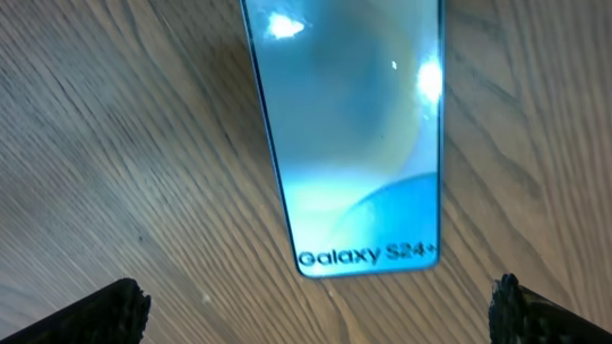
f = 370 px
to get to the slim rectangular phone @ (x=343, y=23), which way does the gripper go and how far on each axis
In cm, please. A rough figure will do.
The slim rectangular phone is 1 centimetre right, 6 centimetres up and 8 centimetres forward.
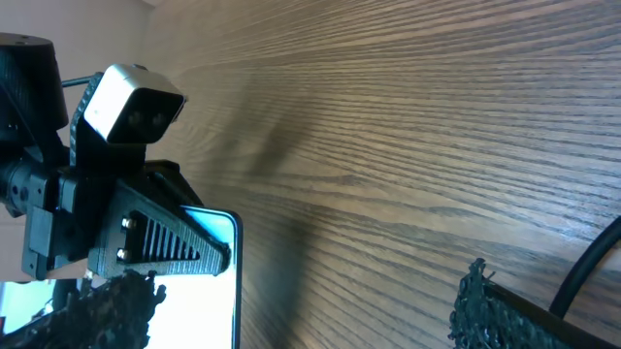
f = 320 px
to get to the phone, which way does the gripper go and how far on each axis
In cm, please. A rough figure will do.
The phone is 7 centimetres left, 10 centimetres down and 7 centimetres forward.
